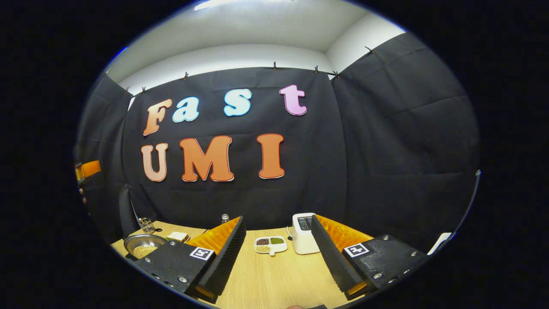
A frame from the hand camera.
What's the spatial distance between the white toaster-like appliance at 303,234 and pixel 300,258? Answer in inches. Answer in a sentence.
Answer: From the white toaster-like appliance at 303,234 to pixel 300,258 it is 6.1 inches.
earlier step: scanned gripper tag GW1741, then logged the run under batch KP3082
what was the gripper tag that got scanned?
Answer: GW1741
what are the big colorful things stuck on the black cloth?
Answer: letters of the alphabet
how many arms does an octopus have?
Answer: eight
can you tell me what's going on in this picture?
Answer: a fisheye view shows two black and orange gripper fingers over a wooden table with a few items on it, in front of a black curtain with colorful letters.
If I drew a straight line from pixel 373,200 to the spot at 177,236, how long would it be? Answer in inches. Answer in a sentence.
Answer: The distance of pixel 373,200 from the spot at 177,236 is about 46.5 inches.
Work out how far pixel 203,130 is from pixel 297,224. Answer in inches. Answer in a sentence.
Answer: The segment joining pixel 203,130 and pixel 297,224 has a length of 32.4 inches.
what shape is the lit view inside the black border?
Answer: it's a rounded oval, like a fisheye lens view.
